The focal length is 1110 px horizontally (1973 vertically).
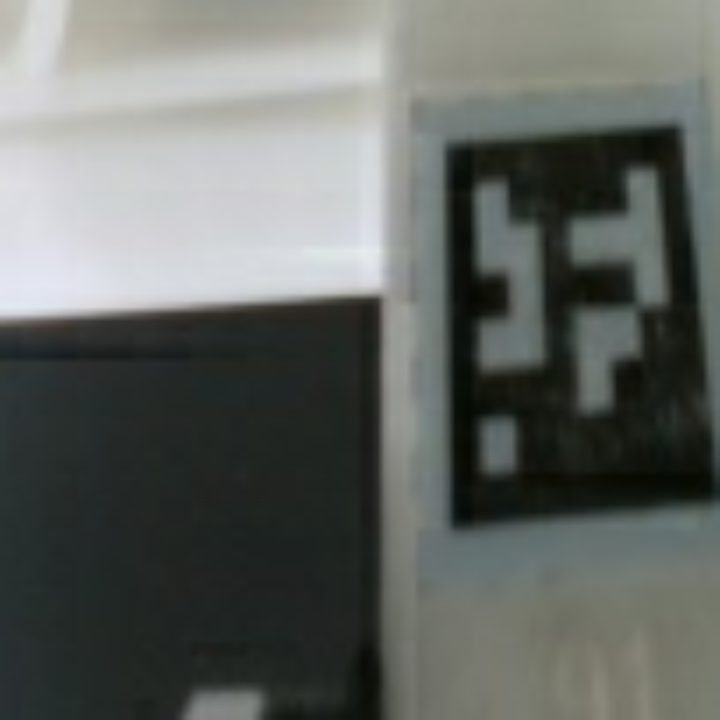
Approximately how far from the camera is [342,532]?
0.241 m

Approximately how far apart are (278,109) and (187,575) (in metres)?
0.119

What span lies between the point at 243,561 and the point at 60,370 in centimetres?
4.9

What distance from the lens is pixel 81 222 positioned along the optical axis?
0.150 metres

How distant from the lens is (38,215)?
0.150 metres

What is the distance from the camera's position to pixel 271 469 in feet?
0.753

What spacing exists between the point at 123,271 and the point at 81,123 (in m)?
0.014

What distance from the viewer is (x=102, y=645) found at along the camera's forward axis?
26.5 cm

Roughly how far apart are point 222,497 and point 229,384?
0.077 feet

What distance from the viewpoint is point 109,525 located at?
0.240 metres

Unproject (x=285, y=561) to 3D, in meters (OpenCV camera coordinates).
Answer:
(-0.015, 0.024, 0.246)

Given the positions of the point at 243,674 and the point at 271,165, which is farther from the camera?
the point at 243,674

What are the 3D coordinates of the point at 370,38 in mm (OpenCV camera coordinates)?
(1, -22, 138)

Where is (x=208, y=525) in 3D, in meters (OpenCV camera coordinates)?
(-0.030, 0.019, 0.240)

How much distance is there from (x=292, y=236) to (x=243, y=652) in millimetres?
126

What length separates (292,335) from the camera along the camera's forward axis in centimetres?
20.9

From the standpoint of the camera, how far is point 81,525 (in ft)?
0.789

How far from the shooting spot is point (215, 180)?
0.146 meters

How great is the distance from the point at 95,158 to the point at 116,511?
0.098m
